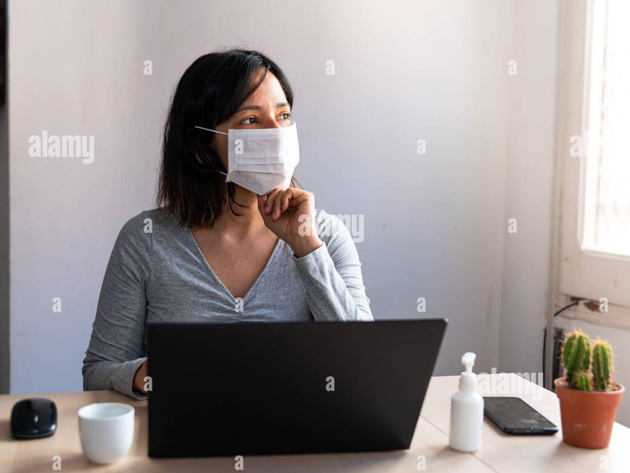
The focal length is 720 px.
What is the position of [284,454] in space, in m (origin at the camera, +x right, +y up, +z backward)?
(-0.05, -0.33, -1.08)

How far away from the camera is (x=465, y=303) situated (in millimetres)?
2779

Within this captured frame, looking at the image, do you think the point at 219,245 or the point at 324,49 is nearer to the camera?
the point at 219,245

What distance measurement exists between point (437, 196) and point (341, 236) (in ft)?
3.16

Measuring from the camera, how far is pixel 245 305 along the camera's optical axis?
1671 mm

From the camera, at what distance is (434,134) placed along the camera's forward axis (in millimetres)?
2694

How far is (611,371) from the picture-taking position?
3.73ft

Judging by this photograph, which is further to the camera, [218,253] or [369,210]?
[369,210]

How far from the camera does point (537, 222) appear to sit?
2605 millimetres

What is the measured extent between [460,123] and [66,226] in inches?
57.5

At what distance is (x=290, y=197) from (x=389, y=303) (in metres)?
1.12

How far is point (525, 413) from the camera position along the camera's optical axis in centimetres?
129

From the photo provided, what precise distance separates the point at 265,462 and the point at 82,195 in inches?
58.0

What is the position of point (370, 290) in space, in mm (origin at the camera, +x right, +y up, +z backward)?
(205, -199, -2650)

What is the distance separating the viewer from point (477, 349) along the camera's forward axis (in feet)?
9.23

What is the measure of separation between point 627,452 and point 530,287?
1532 mm

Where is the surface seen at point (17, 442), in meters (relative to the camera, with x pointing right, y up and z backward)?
(-0.47, -0.33, -1.14)

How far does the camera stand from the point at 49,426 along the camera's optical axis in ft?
3.81

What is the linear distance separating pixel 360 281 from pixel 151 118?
38.2 inches

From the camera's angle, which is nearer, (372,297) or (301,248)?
(301,248)

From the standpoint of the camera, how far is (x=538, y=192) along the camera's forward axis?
2604mm
